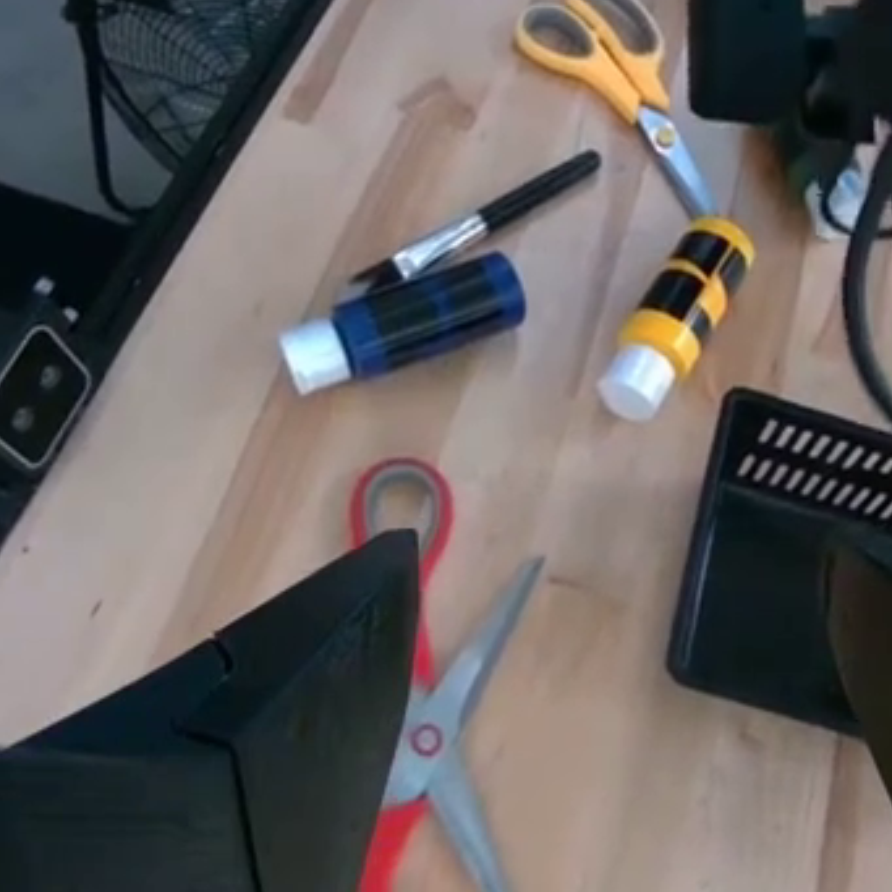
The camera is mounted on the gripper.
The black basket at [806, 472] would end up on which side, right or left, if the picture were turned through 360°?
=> right
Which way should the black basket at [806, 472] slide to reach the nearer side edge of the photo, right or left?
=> right
